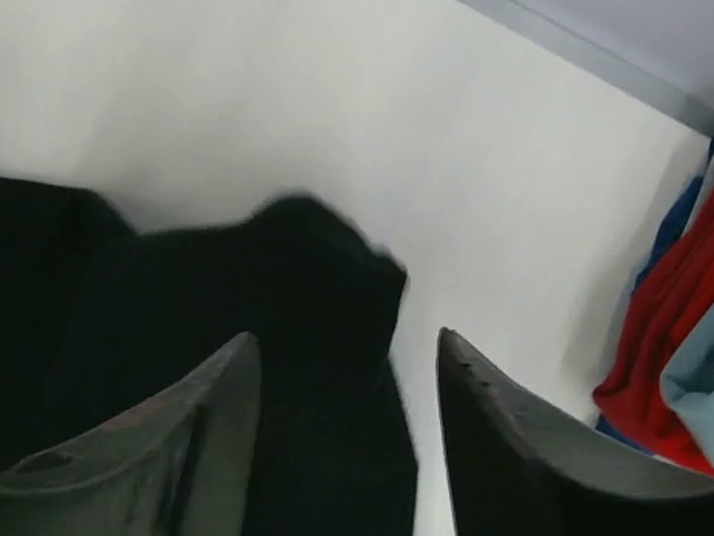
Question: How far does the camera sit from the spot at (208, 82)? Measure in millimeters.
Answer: Close to 369 mm.

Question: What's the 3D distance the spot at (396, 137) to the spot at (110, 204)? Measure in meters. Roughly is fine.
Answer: The distance is about 0.18 m.

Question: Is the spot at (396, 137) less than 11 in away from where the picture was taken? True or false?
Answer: False.

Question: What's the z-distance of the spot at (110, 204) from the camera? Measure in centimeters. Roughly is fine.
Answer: About 36 cm from the camera.

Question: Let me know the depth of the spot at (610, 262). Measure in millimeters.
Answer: Its depth is about 410 mm.

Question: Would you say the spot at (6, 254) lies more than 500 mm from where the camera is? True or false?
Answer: False.

